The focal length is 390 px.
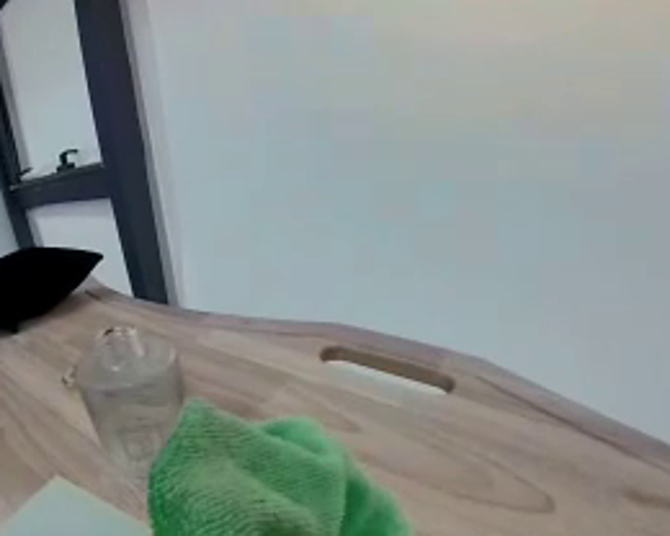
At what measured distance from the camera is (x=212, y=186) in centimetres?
91.7

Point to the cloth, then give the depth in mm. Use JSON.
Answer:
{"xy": [246, 498], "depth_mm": 74}

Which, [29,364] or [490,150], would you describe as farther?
[490,150]

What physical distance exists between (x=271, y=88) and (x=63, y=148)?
884 mm

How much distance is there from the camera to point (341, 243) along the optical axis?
798 millimetres

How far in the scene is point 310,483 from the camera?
0.286 feet

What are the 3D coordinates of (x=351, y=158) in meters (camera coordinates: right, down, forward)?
(0.033, -0.199, 0.738)

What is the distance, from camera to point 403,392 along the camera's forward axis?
0.302 metres

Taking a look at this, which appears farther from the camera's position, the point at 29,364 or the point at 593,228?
the point at 593,228

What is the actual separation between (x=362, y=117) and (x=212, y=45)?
0.377m

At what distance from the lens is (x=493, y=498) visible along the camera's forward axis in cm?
20.1

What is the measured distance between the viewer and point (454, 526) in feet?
0.596

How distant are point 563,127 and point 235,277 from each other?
740 mm

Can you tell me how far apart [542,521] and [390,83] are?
0.650m

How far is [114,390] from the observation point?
0.181 metres

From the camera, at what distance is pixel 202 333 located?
396 millimetres

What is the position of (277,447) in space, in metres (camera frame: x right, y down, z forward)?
(-0.013, 0.044, 0.088)

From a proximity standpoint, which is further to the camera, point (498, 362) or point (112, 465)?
point (498, 362)
